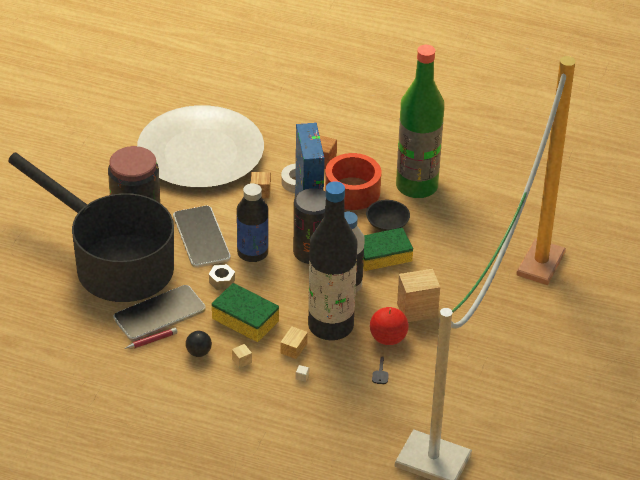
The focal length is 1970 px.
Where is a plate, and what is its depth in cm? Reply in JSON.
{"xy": [203, 145], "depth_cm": 359.2}
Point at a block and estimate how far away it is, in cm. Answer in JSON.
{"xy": [418, 295], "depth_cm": 323.8}
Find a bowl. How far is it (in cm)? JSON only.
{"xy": [387, 215], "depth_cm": 346.2}
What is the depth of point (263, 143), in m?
3.576
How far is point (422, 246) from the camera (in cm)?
341.1
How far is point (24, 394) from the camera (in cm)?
314.0
